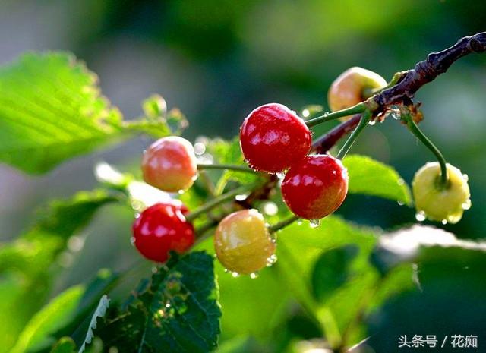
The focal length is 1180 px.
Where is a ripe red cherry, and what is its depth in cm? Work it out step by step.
Location: (274, 138)
Edges: (240, 138), (311, 138)
Size in the image = 311 − 240 = 71 px
Real size ≈ 1.5 cm
Distance from the camera = focal length × real size / size in the image = 1180 × 1.5 / 71 = 24.9 cm
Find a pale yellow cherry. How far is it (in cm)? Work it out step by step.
Location: (244, 242)
Edges: (238, 211), (250, 273)
Size in the image = √((250 − 238)² + (273 − 211)²) = 63 px
Real size ≈ 1.5 cm
Distance from the camera = focal length × real size / size in the image = 1180 × 1.5 / 63 = 28.1 cm
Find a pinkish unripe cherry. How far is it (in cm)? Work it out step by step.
Location: (352, 88)
Edges: (329, 103), (376, 73)
Size in the image = √((376 − 329)² + (103 − 73)²) = 56 px
Real size ≈ 1.4 cm
Distance from the camera = focal length × real size / size in the image = 1180 × 1.4 / 56 = 29.5 cm
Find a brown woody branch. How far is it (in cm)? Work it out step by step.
Location: (408, 85)
Edges: (312, 149), (485, 32)
Size in the image = √((485 − 312)² + (149 − 32)²) = 209 px
Real size ≈ 4.4 cm
Distance from the camera = focal length × real size / size in the image = 1180 × 4.4 / 209 = 24.8 cm
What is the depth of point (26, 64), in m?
0.34
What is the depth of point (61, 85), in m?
0.34
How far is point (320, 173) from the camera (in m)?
0.25
